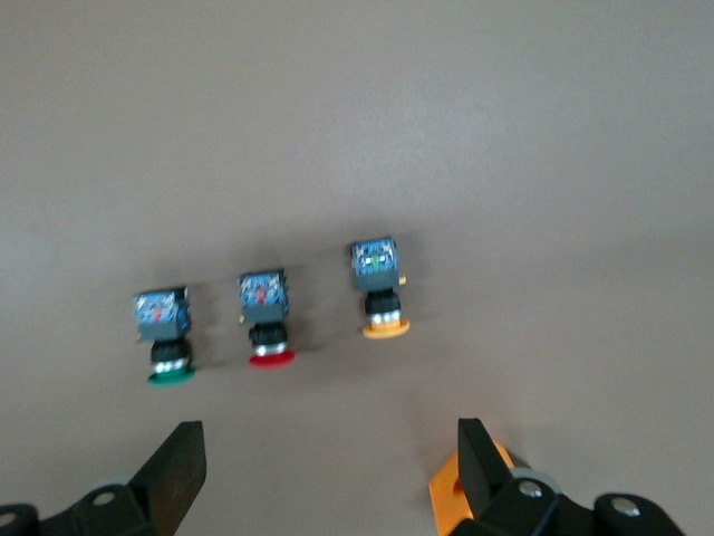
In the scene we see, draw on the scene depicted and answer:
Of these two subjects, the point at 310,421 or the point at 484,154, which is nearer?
the point at 484,154

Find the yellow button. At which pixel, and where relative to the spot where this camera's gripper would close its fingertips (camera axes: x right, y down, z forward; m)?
[379,293], offset (0.027, -0.041, 0.192)

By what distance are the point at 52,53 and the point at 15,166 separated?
9.9 centimetres

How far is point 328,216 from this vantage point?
36.4 cm

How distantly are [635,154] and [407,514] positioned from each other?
0.38 m

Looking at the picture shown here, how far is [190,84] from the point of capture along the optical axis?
1.138 feet

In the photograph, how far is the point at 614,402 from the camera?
15.22 inches

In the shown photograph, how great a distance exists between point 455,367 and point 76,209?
35.7cm

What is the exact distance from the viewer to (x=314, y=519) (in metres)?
0.41

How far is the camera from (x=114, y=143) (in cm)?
35.6

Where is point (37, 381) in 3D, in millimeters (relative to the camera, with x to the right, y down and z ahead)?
(-297, 103, 394)

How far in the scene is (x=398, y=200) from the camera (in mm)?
361

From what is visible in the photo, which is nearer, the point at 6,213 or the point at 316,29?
the point at 316,29

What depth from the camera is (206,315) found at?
1.249 feet

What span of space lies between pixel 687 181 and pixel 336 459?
0.39 m

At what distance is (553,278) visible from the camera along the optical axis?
1.209 ft

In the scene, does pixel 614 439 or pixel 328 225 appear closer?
pixel 328 225

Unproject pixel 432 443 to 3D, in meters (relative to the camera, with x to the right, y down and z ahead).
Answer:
(0.067, 0.161, 0.397)
